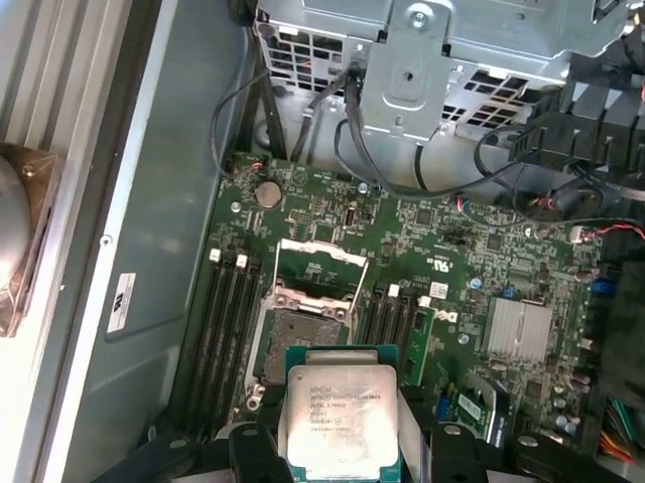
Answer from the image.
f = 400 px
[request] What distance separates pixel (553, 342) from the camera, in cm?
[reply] 30.8
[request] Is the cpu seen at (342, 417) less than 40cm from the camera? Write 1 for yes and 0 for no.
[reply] 1
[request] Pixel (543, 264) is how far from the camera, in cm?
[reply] 31.1
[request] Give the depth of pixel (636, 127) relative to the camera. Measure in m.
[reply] 0.242
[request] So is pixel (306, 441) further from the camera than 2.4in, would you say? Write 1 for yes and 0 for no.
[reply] 1
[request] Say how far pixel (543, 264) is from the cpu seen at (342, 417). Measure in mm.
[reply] 235
